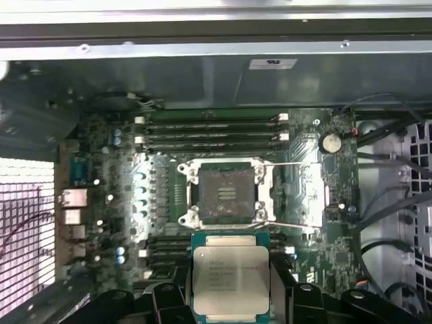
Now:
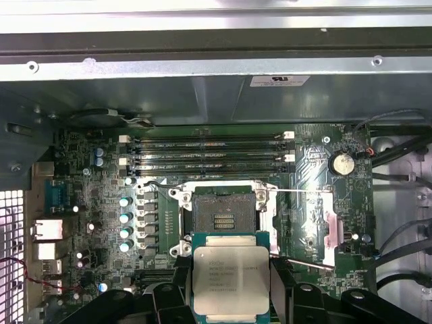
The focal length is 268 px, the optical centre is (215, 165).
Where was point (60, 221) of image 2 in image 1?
[85, 190]
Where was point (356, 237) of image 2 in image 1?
[342, 206]
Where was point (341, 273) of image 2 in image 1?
[330, 239]
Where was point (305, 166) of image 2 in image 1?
[298, 145]
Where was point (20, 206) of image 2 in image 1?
[51, 176]
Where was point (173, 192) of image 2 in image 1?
[182, 168]
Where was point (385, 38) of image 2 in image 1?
[351, 27]
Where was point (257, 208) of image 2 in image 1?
[256, 182]
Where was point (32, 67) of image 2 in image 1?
[84, 48]
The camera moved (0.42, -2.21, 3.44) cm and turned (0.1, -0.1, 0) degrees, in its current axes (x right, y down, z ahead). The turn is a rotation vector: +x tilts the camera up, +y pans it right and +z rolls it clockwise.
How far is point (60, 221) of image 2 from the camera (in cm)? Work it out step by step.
Match in image 1: (85, 190)
Lens distortion: small
With the camera's turn undone = (85, 190) rotated by (-0.1, 0.1, 0) degrees = (86, 190)
Shift in y = 190 - 221 = -31 px
Pixels from centre = 190 - 165 = 25 px
Depth = (focal length * move down - pixels from centre * move ahead) / shift = (268 * (-2.21) - 25 * 3.44) / (-31) = (-592.28 - 86) / (-31) = -678.28 / (-31) = 21.9 cm
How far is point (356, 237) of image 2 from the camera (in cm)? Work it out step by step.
Match in image 1: (342, 206)
Lens distortion: small
With the camera's turn undone = (342, 206) rotated by (-0.1, 0.1, 0) degrees = (343, 207)
Shift in y = 207 - 237 = -30 px
Pixels from centre = 207 - 165 = 42 px
Depth = (focal length * move down - pixels from centre * move ahead) / shift = (268 * (-2.21) - 42 * 3.44) / (-30) = (-592.28 - 144.48) / (-30) = -736.76 / (-30) = 24.6 cm
